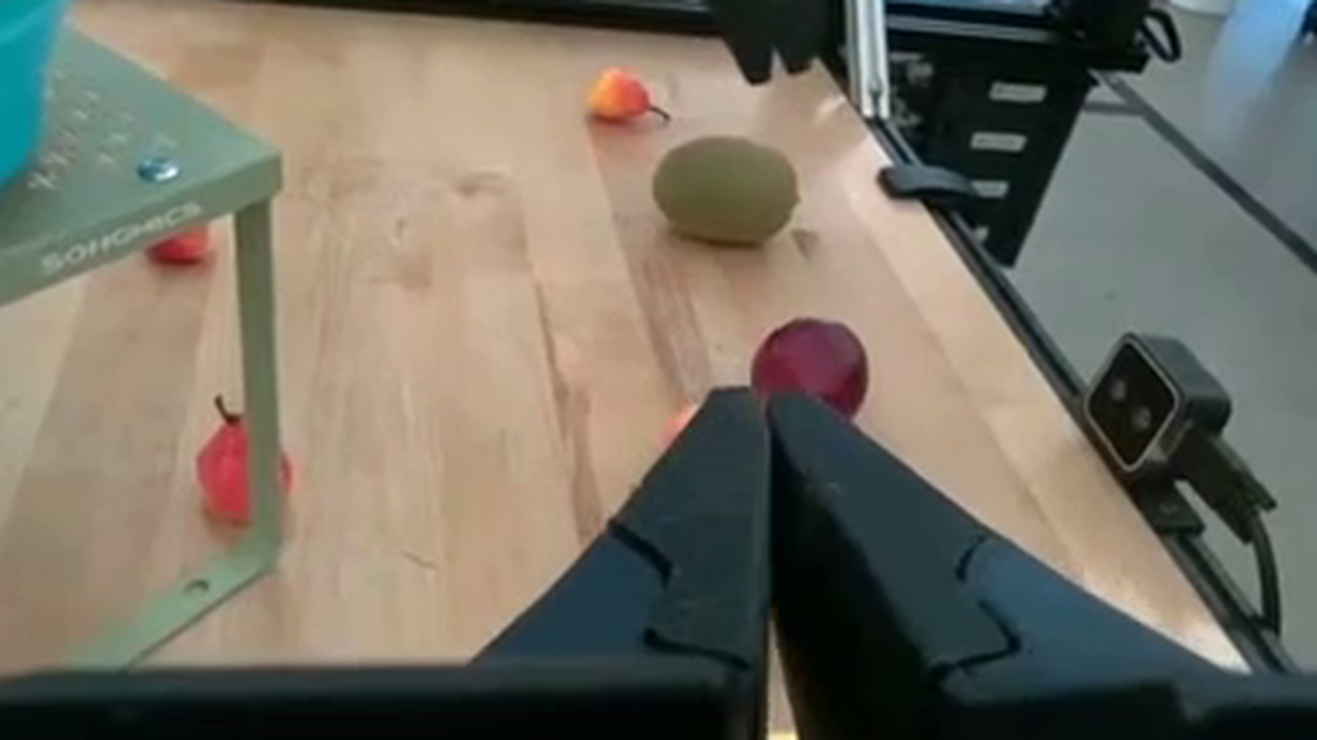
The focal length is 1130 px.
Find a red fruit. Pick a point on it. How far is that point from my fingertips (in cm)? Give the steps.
Where the fingertips would meet: pixel (752, 427), depth ≈ 11.0 cm
Red fruit: pixel (814, 359), depth ≈ 43.8 cm
Ahead = object depth - fingertip depth = 43.8 - 11.0 = 32.8 cm
Right of the fingertips ≈ 5.5 cm
Down from the fingertips ≈ 3.1 cm
Distance = √(ahead² + right² + down²) = √(32.8² + 5.5² + 3.1²) = 33.4 cm
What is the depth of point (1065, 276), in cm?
219.8
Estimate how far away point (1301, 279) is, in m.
2.329
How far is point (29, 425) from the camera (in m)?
0.396
